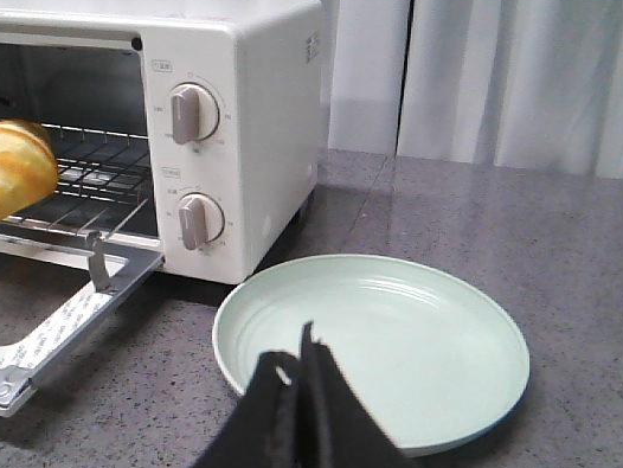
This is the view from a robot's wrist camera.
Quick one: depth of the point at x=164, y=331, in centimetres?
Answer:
Approximately 41.1cm.
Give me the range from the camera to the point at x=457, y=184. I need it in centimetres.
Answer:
Roughly 68.0cm.
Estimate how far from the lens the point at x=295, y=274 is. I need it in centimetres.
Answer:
Estimated at 44.9cm.
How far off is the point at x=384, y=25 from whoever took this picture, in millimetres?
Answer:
It's 695mm away.
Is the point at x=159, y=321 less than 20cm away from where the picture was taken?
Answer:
nope
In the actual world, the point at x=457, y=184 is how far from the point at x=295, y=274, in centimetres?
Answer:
About 30.6cm, straight-line.
